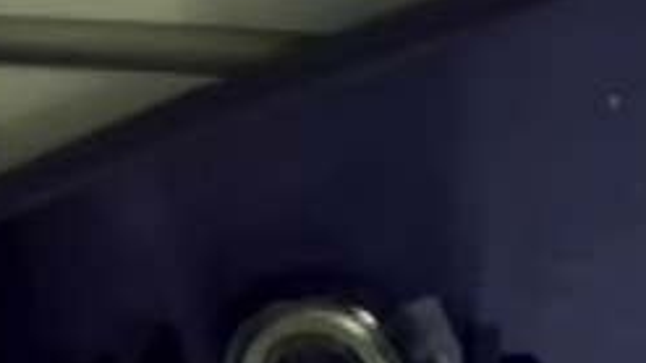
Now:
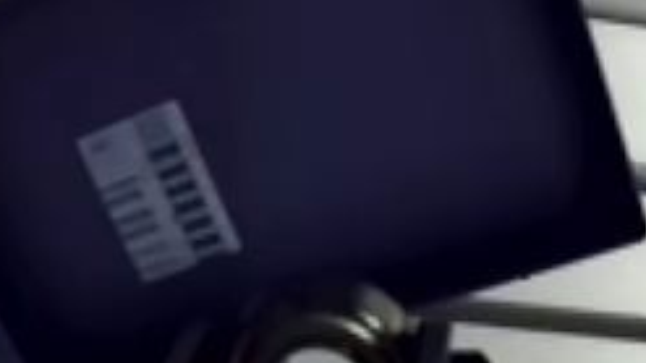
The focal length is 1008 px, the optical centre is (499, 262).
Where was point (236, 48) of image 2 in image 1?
[542, 220]
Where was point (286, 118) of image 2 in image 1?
[612, 324]
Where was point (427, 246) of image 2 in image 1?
out of view
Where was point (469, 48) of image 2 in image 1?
out of view
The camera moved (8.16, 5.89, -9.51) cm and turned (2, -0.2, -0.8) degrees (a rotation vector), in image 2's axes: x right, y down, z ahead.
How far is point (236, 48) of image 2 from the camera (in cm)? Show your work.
Match in image 1: (542, 220)
Lens distortion: too large to triangulate
Depth by eye ≈ 27.0 cm
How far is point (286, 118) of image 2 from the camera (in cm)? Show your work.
Match in image 1: (612, 324)
Lens distortion: small
With the camera's turn undone = (612, 324) rotated by (-2, 0.2, 0.8) degrees = (615, 361)
Parallax in x = 615 − 286 = 329 px
Pixels from centre = 615 − 499 = 116 px
Depth = (focal length × move right − pixels from centre × move ahead) ÷ parallax = (1008 × 8.16 − 116 × (-9.51)) ÷ 329 = (8225.28 − (-1103.16)) ÷ 329 = 9328.44 ÷ 329 = 28.4 cm
